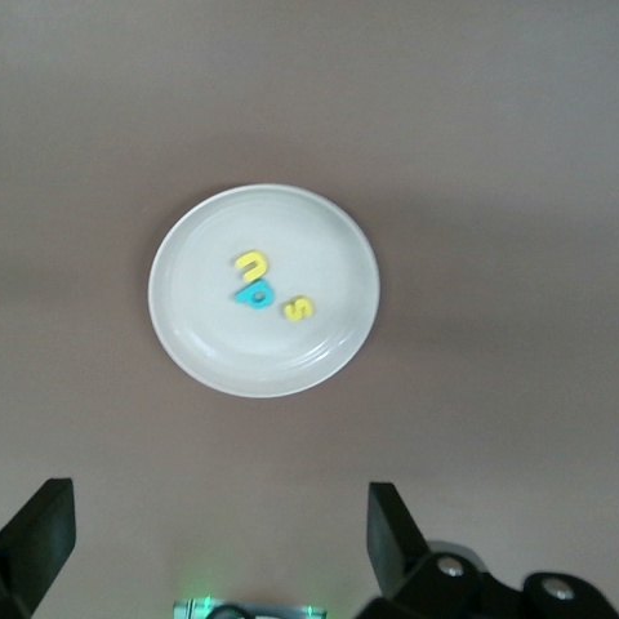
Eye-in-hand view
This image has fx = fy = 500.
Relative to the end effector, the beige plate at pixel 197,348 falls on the left.
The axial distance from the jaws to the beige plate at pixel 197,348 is 30.1cm.
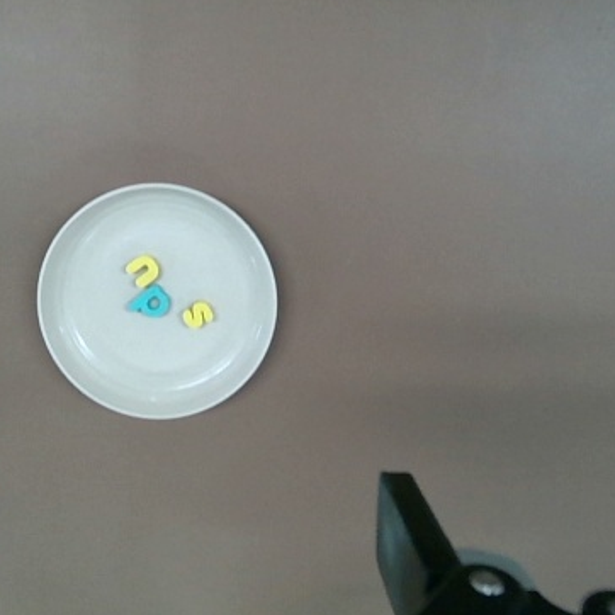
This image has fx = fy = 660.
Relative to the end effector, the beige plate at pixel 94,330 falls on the left.
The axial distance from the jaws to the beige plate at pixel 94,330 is 39.6cm.
